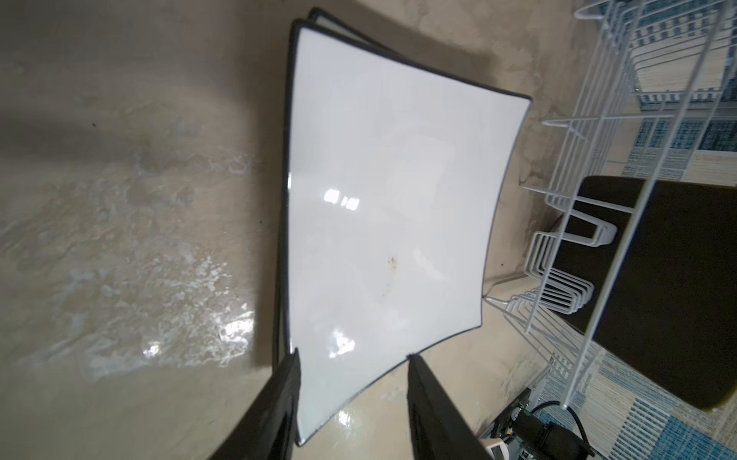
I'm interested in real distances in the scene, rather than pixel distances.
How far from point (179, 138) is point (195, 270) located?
61 mm

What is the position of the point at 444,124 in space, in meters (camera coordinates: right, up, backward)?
(0.060, 0.061, -0.171)

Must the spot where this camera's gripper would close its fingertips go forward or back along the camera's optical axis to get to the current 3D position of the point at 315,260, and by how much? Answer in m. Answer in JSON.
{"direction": "forward", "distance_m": 0.053}

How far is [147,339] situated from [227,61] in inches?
5.24

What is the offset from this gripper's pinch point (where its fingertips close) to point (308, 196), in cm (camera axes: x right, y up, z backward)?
(-2.2, 6.3, -3.6)

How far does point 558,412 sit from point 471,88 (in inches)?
43.73

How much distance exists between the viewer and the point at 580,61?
34.2 centimetres

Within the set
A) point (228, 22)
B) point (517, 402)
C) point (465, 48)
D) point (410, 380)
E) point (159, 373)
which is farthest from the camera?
point (517, 402)

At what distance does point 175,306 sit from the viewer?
0.133 m

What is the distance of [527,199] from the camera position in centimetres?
35.9

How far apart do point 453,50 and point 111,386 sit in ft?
0.944

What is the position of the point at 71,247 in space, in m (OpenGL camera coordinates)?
(-0.115, -0.010, -0.105)

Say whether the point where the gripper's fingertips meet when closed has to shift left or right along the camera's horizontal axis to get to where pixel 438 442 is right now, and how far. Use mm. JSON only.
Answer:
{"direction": "right", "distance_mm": 23}

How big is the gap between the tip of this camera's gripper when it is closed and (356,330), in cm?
9.0

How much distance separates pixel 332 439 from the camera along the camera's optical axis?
243mm

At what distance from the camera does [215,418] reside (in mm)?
164

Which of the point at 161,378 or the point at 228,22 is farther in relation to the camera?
the point at 161,378

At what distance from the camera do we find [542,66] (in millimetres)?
286

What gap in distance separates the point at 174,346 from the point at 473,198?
231 mm

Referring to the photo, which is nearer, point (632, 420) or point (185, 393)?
point (185, 393)

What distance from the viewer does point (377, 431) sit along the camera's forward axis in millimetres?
291

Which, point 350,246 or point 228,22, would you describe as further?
point 350,246

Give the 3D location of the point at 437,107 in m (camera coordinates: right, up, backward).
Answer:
(0.052, 0.068, -0.162)

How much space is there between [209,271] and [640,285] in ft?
1.505

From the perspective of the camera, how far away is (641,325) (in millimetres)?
303

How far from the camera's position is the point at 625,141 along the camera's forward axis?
0.613 metres

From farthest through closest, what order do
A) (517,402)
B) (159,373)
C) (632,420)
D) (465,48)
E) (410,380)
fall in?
(632,420) > (517,402) > (465,48) > (159,373) > (410,380)
